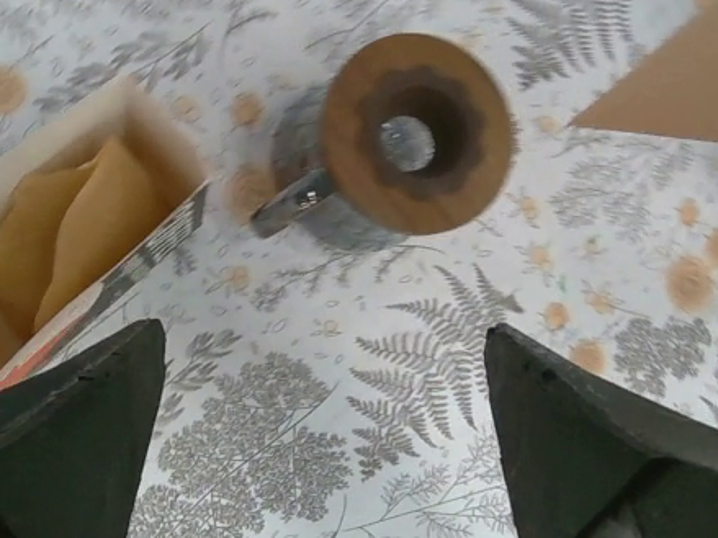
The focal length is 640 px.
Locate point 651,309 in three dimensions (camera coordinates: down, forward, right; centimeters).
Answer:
(3.0, 47.3, 21.3)

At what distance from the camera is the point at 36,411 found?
0.290 feet

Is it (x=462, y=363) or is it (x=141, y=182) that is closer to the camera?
(x=141, y=182)

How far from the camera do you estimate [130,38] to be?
0.378m

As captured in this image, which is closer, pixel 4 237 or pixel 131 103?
pixel 131 103

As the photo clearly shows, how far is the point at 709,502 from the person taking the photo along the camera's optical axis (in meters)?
0.064

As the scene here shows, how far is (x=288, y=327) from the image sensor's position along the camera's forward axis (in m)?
0.396

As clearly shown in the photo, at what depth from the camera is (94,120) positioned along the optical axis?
0.855ft

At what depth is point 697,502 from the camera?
6.6 cm

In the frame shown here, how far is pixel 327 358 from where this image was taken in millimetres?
402

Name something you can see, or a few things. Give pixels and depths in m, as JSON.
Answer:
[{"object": "filter box", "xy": [35, 259], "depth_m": 0.296}]

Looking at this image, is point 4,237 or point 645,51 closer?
point 4,237

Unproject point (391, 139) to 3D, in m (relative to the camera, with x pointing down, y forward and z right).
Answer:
(-0.086, 0.423, 0.021)

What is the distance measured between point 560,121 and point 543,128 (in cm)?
1.5

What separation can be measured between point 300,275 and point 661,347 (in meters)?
0.273

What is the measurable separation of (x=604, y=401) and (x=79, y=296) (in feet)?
0.743

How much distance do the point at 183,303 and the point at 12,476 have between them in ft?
1.007

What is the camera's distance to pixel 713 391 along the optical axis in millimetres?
485
